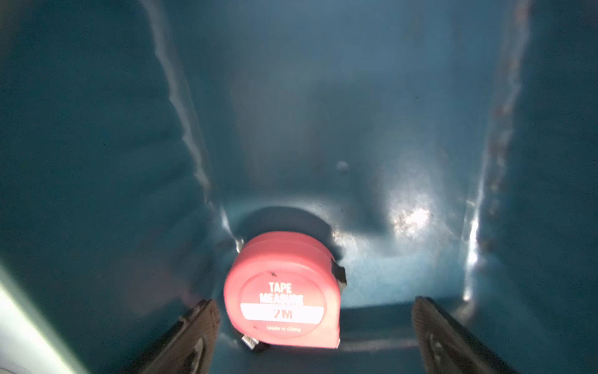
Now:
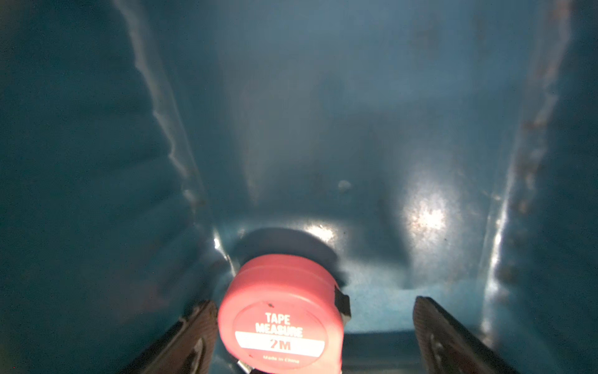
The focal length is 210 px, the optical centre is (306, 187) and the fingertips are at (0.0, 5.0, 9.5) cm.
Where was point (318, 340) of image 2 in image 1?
[317, 307]
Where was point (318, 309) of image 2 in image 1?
[317, 275]
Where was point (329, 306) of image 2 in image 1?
[327, 273]
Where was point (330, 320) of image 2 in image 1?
[328, 286]
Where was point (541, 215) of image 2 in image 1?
[513, 191]
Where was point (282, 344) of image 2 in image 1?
[284, 313]
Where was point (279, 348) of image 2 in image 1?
[281, 317]
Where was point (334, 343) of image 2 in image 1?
[332, 309]
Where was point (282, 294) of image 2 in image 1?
[284, 263]
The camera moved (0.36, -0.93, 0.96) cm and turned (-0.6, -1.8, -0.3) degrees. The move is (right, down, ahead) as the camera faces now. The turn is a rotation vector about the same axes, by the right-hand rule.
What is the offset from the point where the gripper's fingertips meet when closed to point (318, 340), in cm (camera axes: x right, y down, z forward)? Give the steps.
Same point in image 1: (317, 307)
Lens distortion: small
With the camera's turn undone = (317, 307) rotated by (0.6, 1.8, 0.3) degrees = (323, 304)
Shift in y = 304 - 340 = -36 px
Pixels from centre = 304 - 187 = 117 px
Depth = (focal length * move down - pixels from centre * move ahead) / shift = (210 * (-0.93) - 117 * 0.96) / (-36) = (-195.3 - 112.32) / (-36) = -307.62 / (-36) = 8.5 cm
Right of the camera: about 0.5 cm
Down from the camera: about 5.8 cm
Offset = (right, down, depth) - fingertips = (0.5, 5.8, 8.5) - (0.0, 5.0, 9.5) = (0.5, 0.8, -1.0) cm
Would closing now pinch that exact spot? yes
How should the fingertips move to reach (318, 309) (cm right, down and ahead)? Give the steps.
Same point in image 1: (317, 275)
Lens distortion: small
With the camera's turn undone = (317, 275) rotated by (0.6, 1.8, 0.3) degrees = (323, 273)
Shift in y = 273 - 309 = -36 px
Pixels from centre = 273 - 187 = 86 px
Depth = (focal length * move down - pixels from centre * move ahead) / shift = (210 * (-0.93) - 86 * 0.96) / (-36) = (-195.3 - 82.56) / (-36) = -277.86 / (-36) = 7.7 cm
Right of the camera: about 0.4 cm
Down from the camera: about 4.2 cm
Offset = (right, down, depth) - fingertips = (0.4, 4.2, 7.7) - (0.0, 5.0, 9.5) = (0.4, -0.8, -1.8) cm
Would closing now pinch that exact spot? maybe
